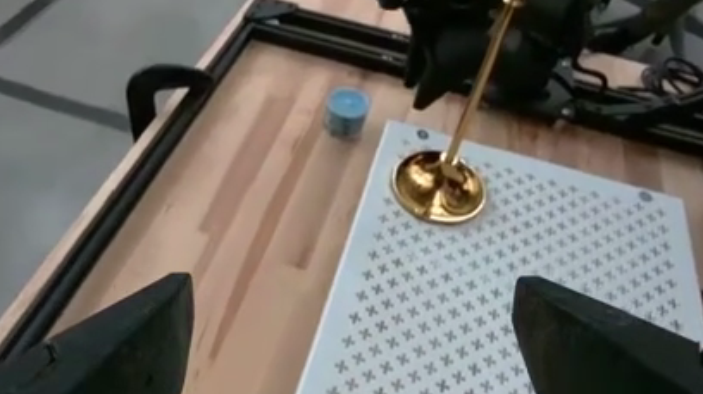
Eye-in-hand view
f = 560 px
| lens-to-pixel <226, 295> distance | 0.496 m |
| pixel <597, 264> range from camera | 0.383 m |
| pixel <505, 381> distance to camera | 0.316 m |
| lens-to-pixel <135, 47> distance | 2.113 m |
| pixel <209, 35> z distance from camera | 2.229 m |
